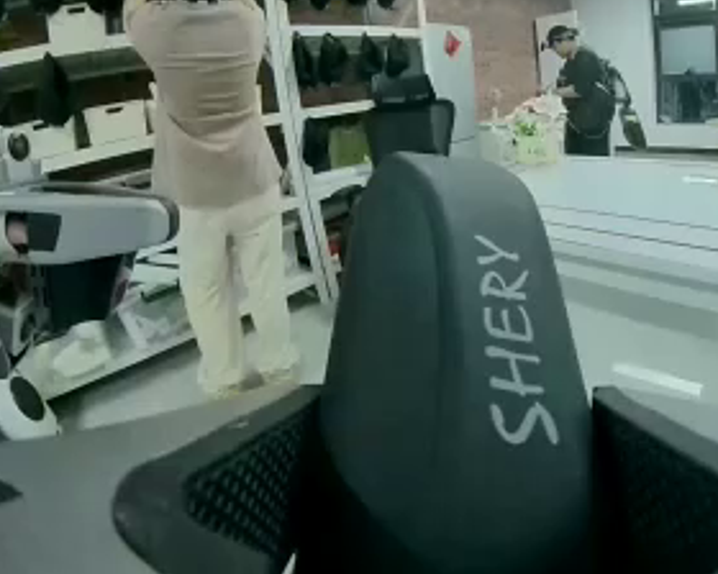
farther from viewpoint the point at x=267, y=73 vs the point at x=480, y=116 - The point at x=480, y=116.
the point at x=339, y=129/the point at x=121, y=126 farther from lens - The point at x=339, y=129.
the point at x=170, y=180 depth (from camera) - 1.17 m.
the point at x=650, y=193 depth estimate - 0.55 m.
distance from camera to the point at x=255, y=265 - 1.36 m.
